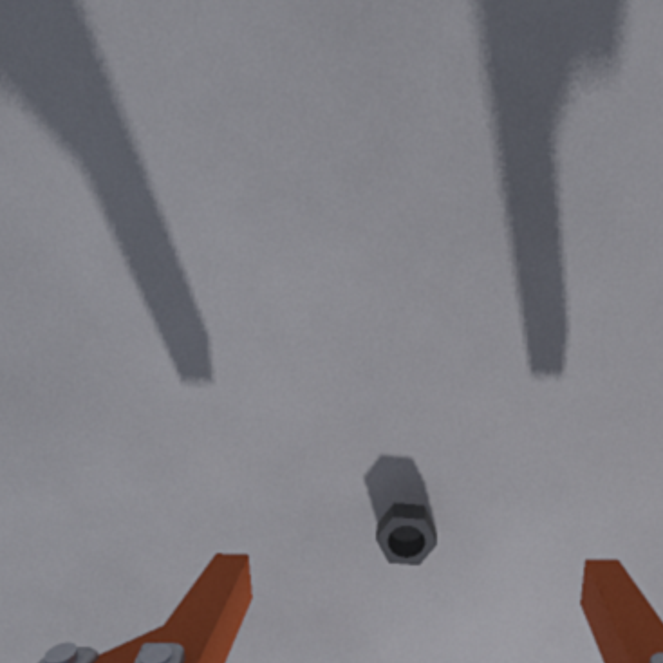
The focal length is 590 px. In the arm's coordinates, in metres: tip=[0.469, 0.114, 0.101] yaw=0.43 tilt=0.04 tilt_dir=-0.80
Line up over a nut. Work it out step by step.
Nut: pixel (401, 548)
Where the gripper would land: (414, 521)
Offset right in the picture ≈ -0.003 m
Offset up in the picture ≈ -0.005 m
Picture right, in the arm's axes = (cos(yaw), sin(yaw)) = (cos(0.43), sin(0.43)) = (0.909, 0.417)
Picture up, in the arm's axes = (-sin(yaw), cos(yaw)) = (-0.417, 0.909)
Move = offset right × picture right + offset up × picture up = -0.003 × (0.909, 0.417) + (-0.005) × (-0.417, 0.909) = (-0.001, -0.006) m
New position = tip + move = (0.469, 0.114) + (-0.001, -0.006) = (0.468, 0.108) m
Distance to move = √((-0.001)² + (-0.006)²) = 0.006 m
Lined up already (within 0.02 m)? 0.006 < 0.02, so yes
